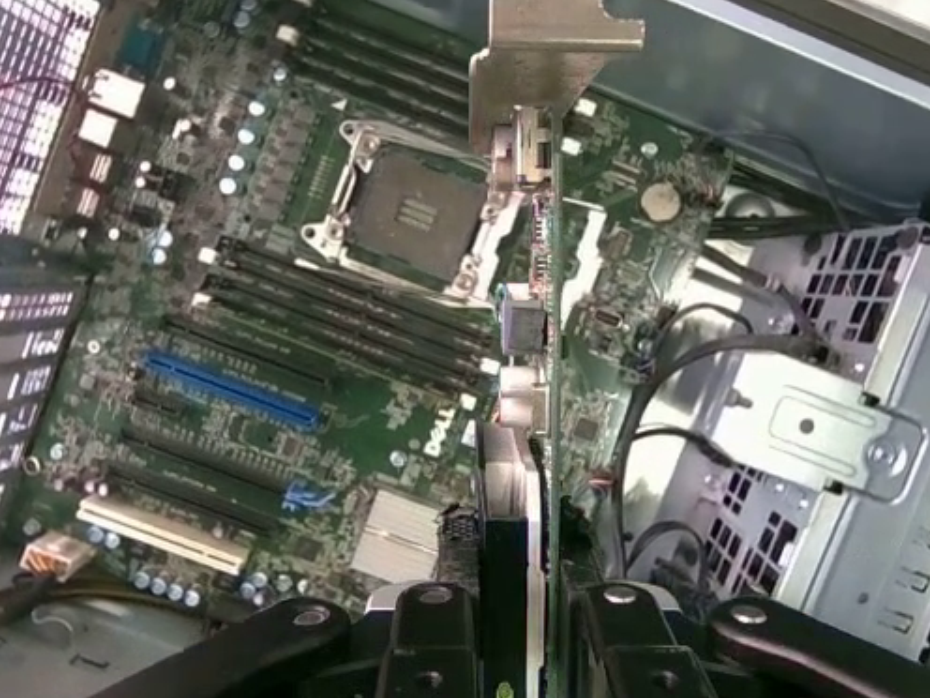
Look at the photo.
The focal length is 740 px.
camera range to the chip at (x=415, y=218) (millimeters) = 374
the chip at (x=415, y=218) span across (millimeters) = 61
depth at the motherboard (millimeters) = 372
